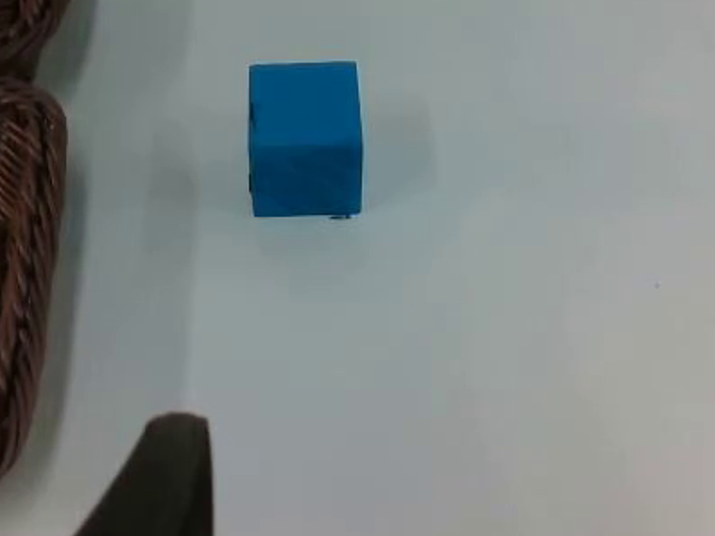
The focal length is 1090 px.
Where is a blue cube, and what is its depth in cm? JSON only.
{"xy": [305, 133], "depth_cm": 45.5}
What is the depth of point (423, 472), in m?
0.41
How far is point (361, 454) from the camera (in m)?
0.41
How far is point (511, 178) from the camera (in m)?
0.49
